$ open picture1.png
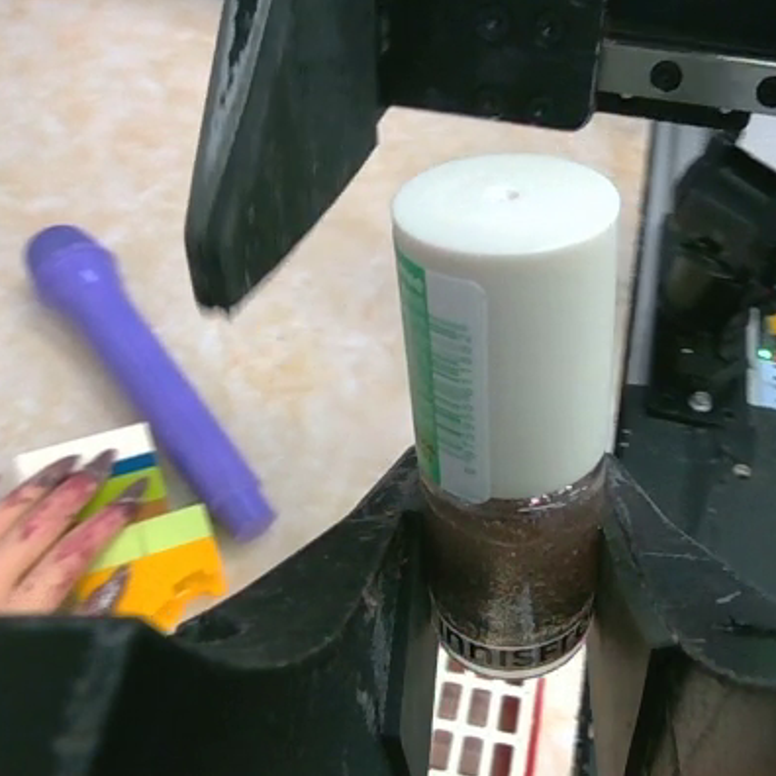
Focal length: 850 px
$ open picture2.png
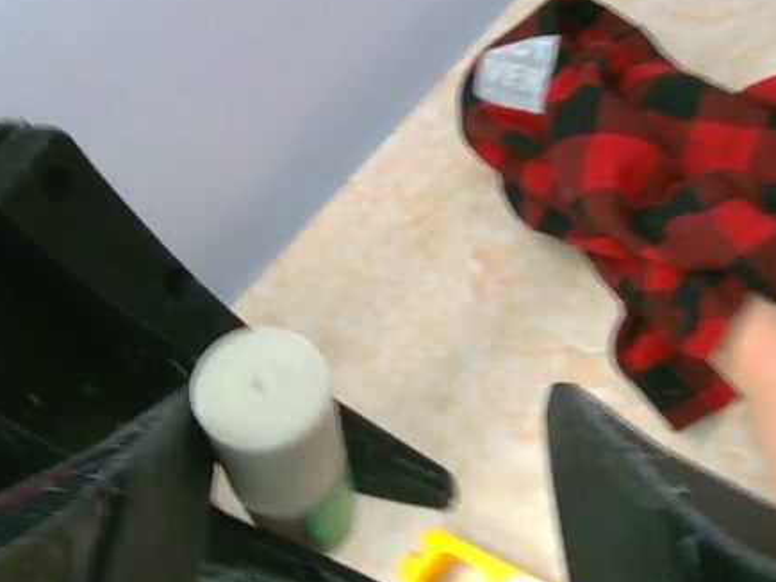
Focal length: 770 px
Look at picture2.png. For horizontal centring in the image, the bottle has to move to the right.
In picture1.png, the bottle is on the right.
